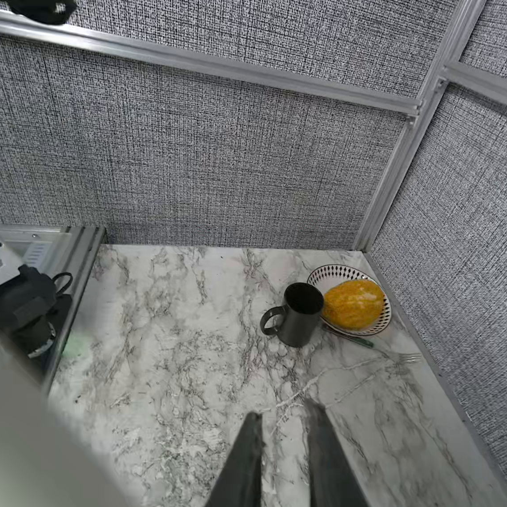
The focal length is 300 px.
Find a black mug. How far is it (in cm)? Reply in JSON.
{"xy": [289, 332], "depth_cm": 58.7}
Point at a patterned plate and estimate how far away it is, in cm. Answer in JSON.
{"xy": [328, 275], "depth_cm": 76.9}
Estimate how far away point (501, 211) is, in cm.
57.3
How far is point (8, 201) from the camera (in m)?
0.654
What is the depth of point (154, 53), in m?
0.539
